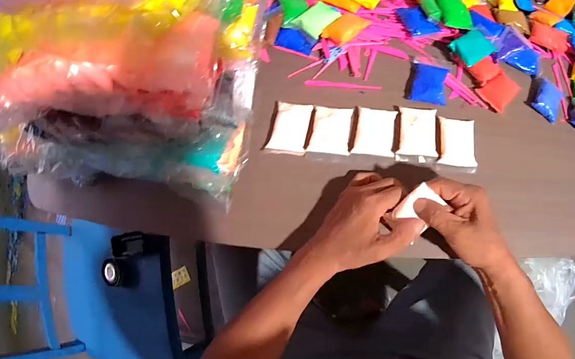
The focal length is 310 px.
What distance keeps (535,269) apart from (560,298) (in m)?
0.126

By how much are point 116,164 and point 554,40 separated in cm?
68.3

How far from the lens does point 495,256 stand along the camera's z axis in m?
0.258

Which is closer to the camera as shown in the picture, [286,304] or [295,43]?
[286,304]

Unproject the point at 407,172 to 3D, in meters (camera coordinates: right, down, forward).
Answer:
(0.150, -0.009, 0.371)

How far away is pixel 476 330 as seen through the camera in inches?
15.15

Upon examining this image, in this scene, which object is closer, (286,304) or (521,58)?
(286,304)

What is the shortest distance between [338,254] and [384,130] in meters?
0.173

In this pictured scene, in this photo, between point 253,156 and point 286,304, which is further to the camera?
point 253,156

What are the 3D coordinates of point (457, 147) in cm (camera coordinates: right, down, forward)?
(21.5, -4.3, 35.6)

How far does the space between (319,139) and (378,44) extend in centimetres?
17.3

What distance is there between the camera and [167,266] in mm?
670

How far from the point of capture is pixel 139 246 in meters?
0.637

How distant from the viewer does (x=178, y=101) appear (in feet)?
0.740

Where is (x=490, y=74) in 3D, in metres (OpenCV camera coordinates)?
(0.280, -0.157, 0.358)

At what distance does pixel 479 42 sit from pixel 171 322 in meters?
0.807

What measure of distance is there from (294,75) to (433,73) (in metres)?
0.198

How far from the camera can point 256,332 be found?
0.307 metres

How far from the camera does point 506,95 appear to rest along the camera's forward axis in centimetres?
34.8

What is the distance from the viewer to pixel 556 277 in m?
0.570

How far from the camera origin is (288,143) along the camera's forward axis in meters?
0.406
